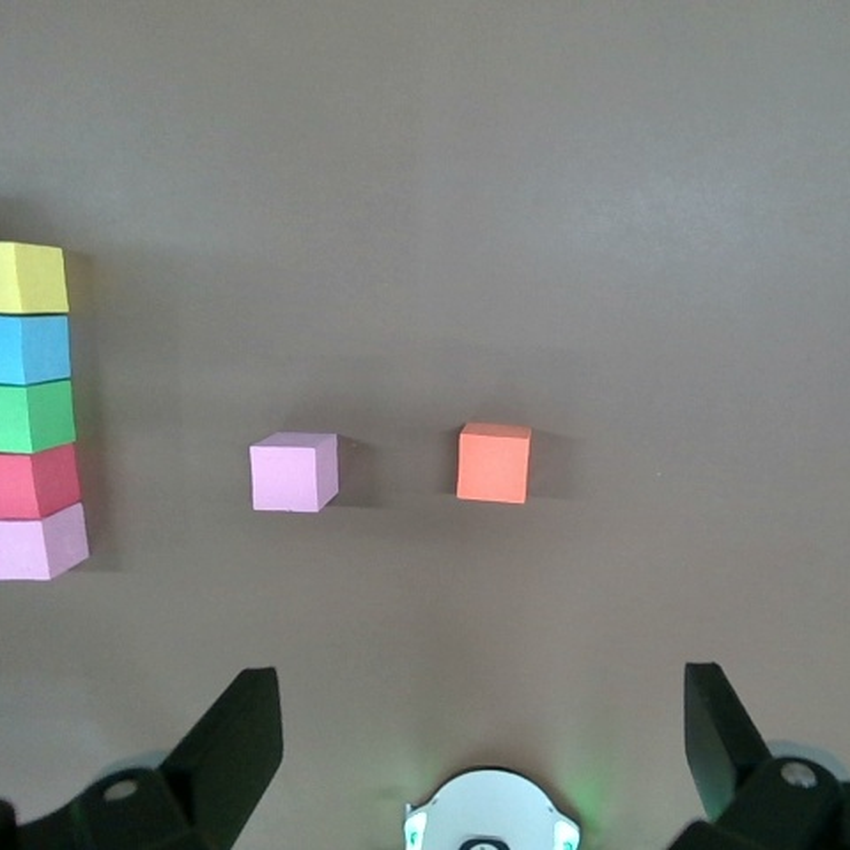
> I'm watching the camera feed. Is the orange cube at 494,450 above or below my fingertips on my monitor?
above
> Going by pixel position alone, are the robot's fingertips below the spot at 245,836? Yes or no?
no
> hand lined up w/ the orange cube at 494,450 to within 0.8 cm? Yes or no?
no
